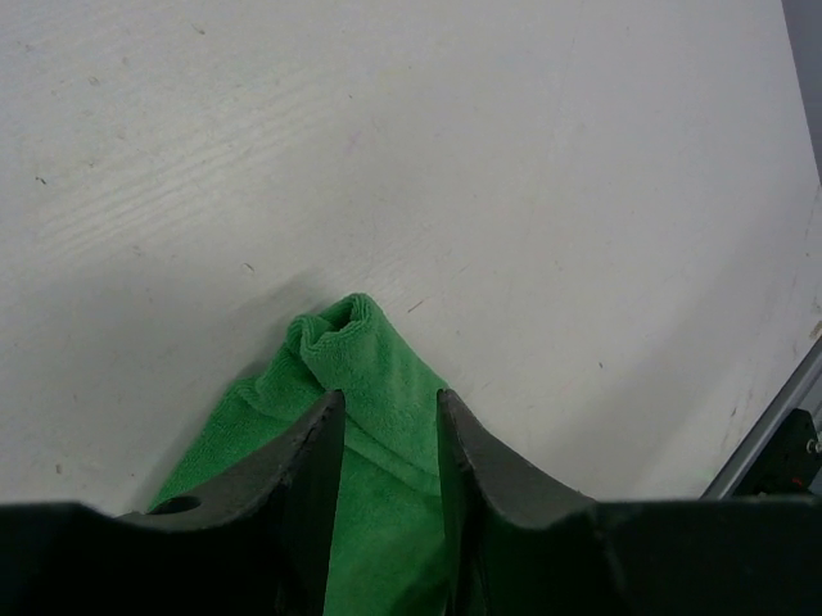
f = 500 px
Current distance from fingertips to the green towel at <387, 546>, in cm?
12.8 cm

